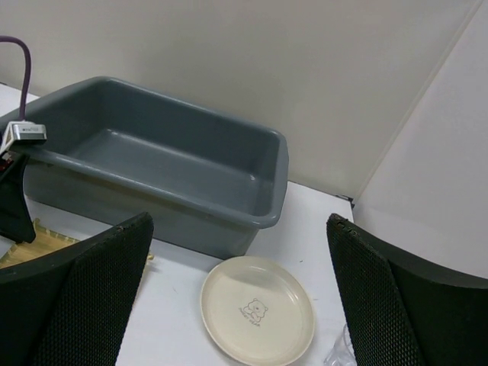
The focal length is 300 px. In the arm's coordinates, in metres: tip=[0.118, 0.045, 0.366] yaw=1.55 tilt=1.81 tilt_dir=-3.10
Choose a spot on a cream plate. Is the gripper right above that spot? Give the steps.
Cream plate: pixel (258, 309)
Where the gripper would land: below the image
Gap right in the image ≈ 0.113 m
Gap up in the image ≈ 0.178 m
Image right, in the arm's axes = (cos(yaw), sin(yaw)) = (cos(1.55), sin(1.55)) = (0.021, 1.000)
Image up, in the arm's axes = (-sin(yaw), cos(yaw)) = (-1.000, 0.021)
Move = gap right × image right + gap up × image up = 0.113 × (0.021, 1.000) + 0.178 × (-1.000, 0.021) = (-0.176, 0.117) m
New position = tip + move = (0.118, 0.045) + (-0.176, 0.117) = (-0.058, 0.162) m
Distance to move = √((-0.176)² + 0.117²) = 0.211 m
Lined up (within 0.02 m)? 0.211 ≥ 0.02, so no
